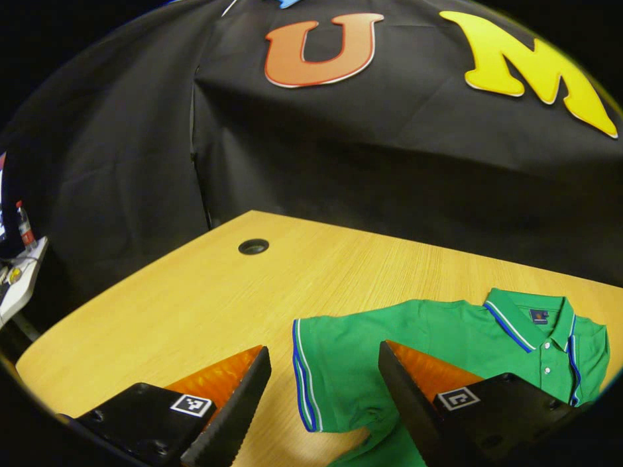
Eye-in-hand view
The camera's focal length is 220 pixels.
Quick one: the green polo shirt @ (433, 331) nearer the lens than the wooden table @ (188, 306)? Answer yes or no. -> yes
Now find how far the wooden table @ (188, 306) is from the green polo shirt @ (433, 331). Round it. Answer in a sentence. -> As the crow flies, the green polo shirt @ (433, 331) to the wooden table @ (188, 306) is 28 centimeters.
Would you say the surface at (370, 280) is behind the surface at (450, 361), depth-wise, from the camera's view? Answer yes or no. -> yes
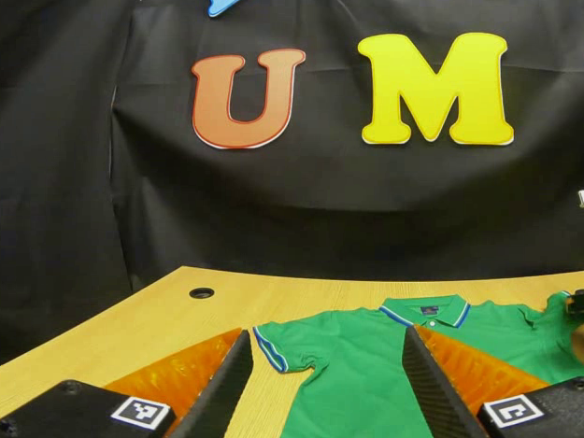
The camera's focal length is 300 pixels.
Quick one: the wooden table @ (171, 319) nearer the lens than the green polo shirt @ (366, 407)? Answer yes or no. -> no
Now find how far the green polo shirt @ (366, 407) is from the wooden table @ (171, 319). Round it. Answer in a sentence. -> As the crow flies, the wooden table @ (171, 319) to the green polo shirt @ (366, 407) is 37 centimeters.
